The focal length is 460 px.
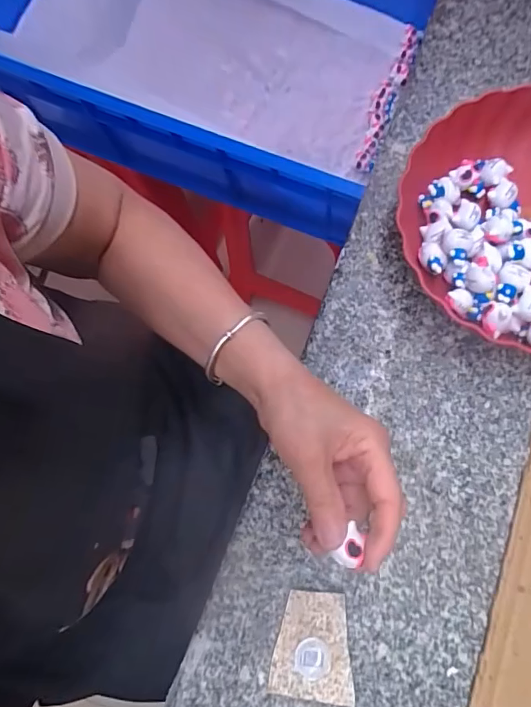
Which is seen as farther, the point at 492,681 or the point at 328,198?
the point at 328,198

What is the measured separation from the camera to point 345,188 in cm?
55.3

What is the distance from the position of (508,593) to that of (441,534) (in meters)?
0.06

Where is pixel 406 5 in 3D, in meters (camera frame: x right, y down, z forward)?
(0.228, -0.539, 0.720)

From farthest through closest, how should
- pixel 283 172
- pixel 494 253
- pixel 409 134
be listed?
pixel 283 172, pixel 409 134, pixel 494 253

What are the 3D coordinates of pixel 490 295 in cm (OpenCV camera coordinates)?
(18.7, -4.7, 35.3)

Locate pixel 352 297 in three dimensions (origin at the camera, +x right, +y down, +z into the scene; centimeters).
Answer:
(8.2, -4.8, 40.5)

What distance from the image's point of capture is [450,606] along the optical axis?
323 mm

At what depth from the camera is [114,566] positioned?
1.124 ft

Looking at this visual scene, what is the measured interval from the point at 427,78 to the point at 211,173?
32.5 centimetres

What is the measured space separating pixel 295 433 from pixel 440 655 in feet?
0.71

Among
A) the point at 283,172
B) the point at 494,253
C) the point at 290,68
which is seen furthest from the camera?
the point at 290,68

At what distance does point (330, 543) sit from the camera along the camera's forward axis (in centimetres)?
25.4

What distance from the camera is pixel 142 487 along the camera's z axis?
39.5 cm

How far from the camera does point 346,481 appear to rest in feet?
0.98

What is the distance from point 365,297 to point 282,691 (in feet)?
1.03

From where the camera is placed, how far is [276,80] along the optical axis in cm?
75.0

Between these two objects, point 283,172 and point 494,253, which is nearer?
point 494,253

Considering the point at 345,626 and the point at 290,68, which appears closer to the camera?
the point at 345,626

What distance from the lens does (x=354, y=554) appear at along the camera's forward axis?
10.06 inches

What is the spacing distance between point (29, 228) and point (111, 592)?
0.33 m

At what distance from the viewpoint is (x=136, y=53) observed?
33.53 inches

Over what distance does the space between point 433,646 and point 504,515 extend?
0.372ft
